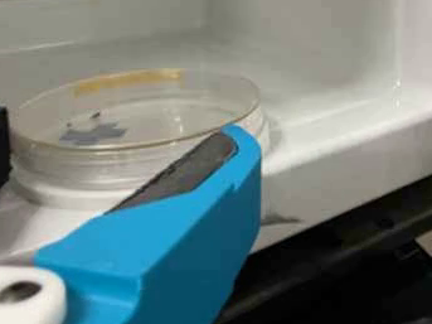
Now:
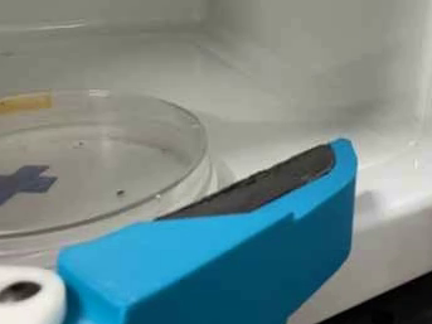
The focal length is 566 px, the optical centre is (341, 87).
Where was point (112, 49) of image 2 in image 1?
[133, 54]
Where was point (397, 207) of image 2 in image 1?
[387, 129]
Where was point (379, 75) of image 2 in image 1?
[362, 41]
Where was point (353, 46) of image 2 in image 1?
[338, 22]
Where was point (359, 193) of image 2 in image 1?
[357, 123]
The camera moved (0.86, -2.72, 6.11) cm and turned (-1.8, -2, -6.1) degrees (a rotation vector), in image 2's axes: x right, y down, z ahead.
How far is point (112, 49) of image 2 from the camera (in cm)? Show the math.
Same point in image 1: (133, 54)
Lens distortion: small
Corrected for the turn = (133, 54) rotated by (1.8, 2, 6.1) degrees = (160, 16)
Shift in x = 160 − 112 = 48 px
Pixels from centre = 160 − 341 = -181 px
Depth = (focal length × move right − pixels from centre × move ahead) / shift = (566 × 0.86 − (-181) × 6.11) / 48 = (486.76 − (-1105.91)) / 48 = 1592.67 / 48 = 33.2 cm
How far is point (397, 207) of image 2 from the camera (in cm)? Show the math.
Same point in image 1: (387, 129)
Lens distortion: small
Corrected for the turn = (387, 129) rotated by (1.8, 2, 6.1) degrees = (403, 117)
Shift in y = 117 − 207 = -90 px
Pixels from centre = 117 − 87 = 30 px
Depth = (focal length × move down − pixels from centre × move ahead) / shift = (566 × (-2.72) − 30 × 6.11) / (-90) = (-1539.52 − 183.3) / (-90) = -1722.82 / (-90) = 19.1 cm
